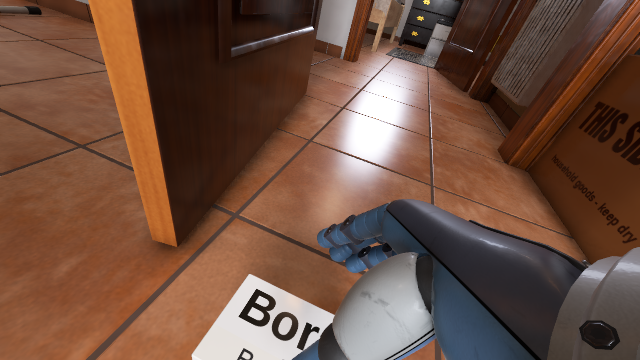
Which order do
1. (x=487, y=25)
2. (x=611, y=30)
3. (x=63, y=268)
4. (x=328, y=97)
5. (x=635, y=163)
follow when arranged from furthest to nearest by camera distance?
1. (x=487, y=25)
2. (x=328, y=97)
3. (x=611, y=30)
4. (x=635, y=163)
5. (x=63, y=268)

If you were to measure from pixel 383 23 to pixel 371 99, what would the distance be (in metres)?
1.54

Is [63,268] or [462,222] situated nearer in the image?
[462,222]

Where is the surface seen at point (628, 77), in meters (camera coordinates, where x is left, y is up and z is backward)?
(-0.690, 0.229, -0.561)

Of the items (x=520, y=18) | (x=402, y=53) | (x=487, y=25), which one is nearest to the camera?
(x=520, y=18)

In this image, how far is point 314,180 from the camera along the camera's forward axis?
51.2 cm

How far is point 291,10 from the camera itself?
48.1 centimetres

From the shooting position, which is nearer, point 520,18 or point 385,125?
point 385,125

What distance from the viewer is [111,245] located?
1.022ft

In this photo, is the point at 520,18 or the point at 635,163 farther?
the point at 520,18

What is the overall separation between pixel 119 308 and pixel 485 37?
6.534 feet

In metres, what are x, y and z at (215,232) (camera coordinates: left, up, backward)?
(0.150, -0.076, -0.361)

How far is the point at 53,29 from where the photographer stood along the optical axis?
0.92m

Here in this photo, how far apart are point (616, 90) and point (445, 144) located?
37.8cm

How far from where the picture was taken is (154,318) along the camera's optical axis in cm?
25.9

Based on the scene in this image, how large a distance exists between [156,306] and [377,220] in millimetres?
274

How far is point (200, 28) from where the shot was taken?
0.24 meters

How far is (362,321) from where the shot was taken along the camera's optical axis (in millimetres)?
74

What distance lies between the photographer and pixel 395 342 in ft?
0.23

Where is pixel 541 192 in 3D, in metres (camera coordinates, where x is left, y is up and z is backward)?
(-0.611, -0.034, -0.692)

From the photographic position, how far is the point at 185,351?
24.3cm

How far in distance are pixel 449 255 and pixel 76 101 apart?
2.572 feet

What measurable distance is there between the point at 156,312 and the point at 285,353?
18.9cm
